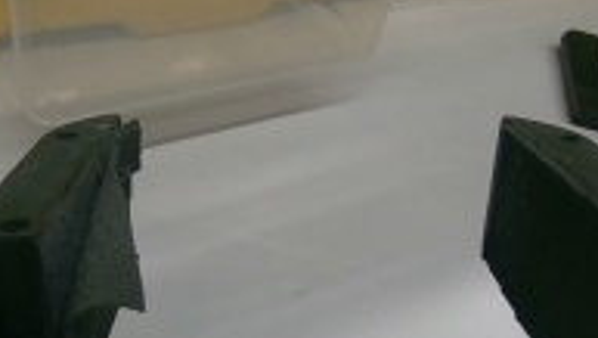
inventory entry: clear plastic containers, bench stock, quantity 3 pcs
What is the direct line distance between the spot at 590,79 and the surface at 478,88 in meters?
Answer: 0.048 m
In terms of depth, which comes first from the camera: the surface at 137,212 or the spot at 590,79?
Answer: The surface at 137,212
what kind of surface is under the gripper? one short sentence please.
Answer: it's a plain white or light grey surface.
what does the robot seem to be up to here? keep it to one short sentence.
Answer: the gripper is open over the surface near a clear plastic container, but it's not clear what it's going to do.
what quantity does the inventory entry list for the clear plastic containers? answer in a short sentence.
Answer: the entry lists 3 pcs.
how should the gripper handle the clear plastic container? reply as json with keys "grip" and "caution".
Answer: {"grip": "hold it gently by a wall or the rim", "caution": "don't squeeze hard, since thin plastic can flex or crack"}
